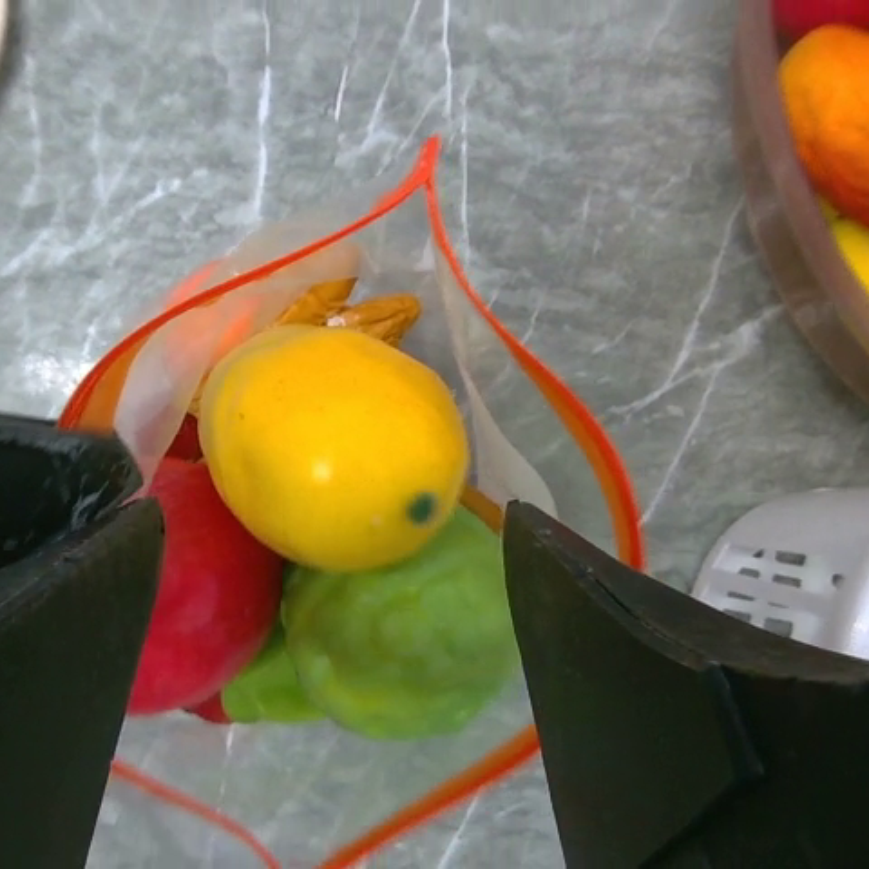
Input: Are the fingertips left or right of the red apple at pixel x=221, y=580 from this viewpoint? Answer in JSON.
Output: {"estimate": "right"}
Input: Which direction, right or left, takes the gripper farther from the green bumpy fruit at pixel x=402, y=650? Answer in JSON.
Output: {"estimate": "left"}
